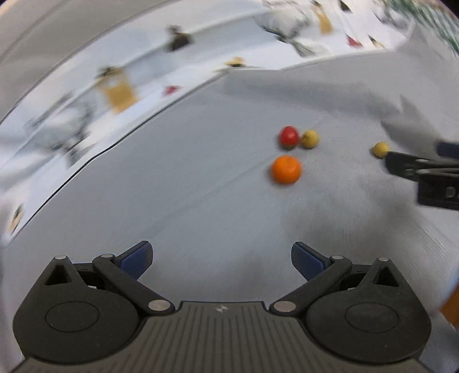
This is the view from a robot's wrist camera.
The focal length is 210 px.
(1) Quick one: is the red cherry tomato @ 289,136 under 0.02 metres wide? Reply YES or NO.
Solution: NO
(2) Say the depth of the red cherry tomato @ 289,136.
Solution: about 0.290 metres
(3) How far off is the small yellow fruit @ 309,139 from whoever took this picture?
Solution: about 0.285 metres
